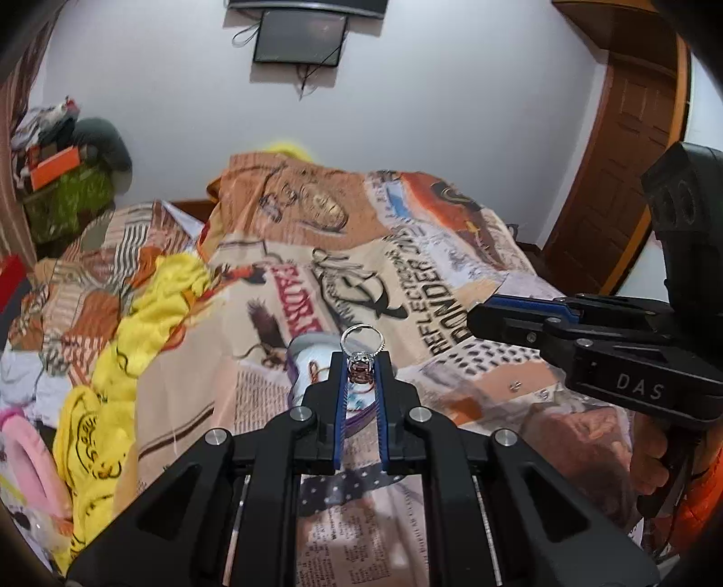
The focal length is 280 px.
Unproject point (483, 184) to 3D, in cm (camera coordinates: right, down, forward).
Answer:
(80.8, -71.0, 163.1)

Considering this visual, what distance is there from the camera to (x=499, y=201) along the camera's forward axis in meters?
1.740

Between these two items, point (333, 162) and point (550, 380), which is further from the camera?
point (333, 162)

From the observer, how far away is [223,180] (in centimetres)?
51.3

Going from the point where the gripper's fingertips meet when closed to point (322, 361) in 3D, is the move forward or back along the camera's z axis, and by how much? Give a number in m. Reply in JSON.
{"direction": "forward", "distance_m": 0.115}

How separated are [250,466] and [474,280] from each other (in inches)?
15.28

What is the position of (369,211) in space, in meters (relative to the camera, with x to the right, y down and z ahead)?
(0.018, -0.208, 0.708)

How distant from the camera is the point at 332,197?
658mm

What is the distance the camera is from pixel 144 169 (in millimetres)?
1061

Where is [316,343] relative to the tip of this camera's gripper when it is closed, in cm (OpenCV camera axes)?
(-4.3, 1.4, 12.7)

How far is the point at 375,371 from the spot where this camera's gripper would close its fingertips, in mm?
24

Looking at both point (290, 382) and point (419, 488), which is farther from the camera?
point (290, 382)

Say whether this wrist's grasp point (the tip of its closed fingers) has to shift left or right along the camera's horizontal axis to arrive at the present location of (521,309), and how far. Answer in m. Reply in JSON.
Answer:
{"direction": "right", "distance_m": 0.081}

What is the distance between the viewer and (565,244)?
175.9cm

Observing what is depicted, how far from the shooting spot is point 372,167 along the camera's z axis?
4.701 ft

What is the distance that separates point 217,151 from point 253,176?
935 mm

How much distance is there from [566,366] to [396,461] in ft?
0.239

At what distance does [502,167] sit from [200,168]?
1.841 meters

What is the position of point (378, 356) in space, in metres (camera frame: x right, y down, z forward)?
(0.007, 0.028, 0.117)

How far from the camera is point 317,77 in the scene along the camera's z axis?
40.81 inches

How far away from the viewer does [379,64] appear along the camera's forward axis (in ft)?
3.405

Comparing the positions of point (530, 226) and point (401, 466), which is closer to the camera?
point (401, 466)

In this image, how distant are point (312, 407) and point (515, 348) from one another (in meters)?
0.272

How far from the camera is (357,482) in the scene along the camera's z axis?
0.179m

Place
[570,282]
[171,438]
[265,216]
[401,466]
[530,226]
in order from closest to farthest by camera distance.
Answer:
1. [401,466]
2. [171,438]
3. [265,216]
4. [570,282]
5. [530,226]

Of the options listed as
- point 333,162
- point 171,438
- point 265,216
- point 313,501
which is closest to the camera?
point 313,501

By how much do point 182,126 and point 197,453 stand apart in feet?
5.106
